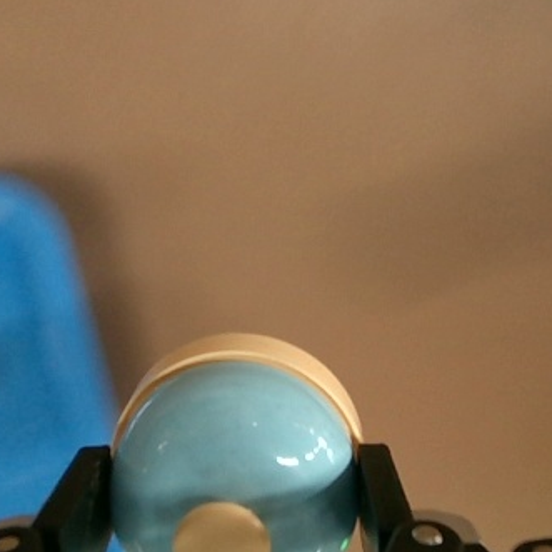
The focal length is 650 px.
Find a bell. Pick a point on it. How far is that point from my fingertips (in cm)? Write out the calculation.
Where the fingertips would meet: at (233, 472), depth ≈ 16.4 cm
Bell: at (222, 477), depth ≈ 13.2 cm
Ahead = object depth - fingertip depth = 13.2 - 16.4 = -3.2 cm
Right of the fingertips ≈ 0.0 cm
Down from the fingertips ≈ -1.0 cm
Total distance = √(ahead² + right² + down²) = √((-3.2)² + 0.0² + (-1.0)²) = 3.4 cm
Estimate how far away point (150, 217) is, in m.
0.32
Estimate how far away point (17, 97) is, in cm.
29.4
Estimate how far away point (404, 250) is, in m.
0.34
